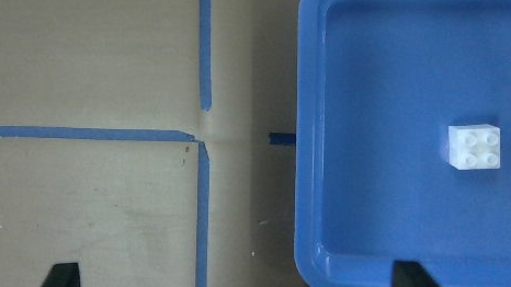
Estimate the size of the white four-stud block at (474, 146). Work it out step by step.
Real span ≈ 3.4 cm
Edges: (474, 125), (474, 169)
Span in the image = 169 - 125 = 44 px
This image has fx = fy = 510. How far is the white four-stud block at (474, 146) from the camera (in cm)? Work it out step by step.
Depth = focal length · real span / span in the image = 510 · 3.4 / 44 = 39.4 cm
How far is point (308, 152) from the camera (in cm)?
40.0
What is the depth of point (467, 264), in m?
0.421
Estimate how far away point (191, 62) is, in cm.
43.7
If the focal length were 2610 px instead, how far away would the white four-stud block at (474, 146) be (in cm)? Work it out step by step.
Depth = focal length · real span / span in the image = 2610 · 3.4 / 44 = 201.7 cm
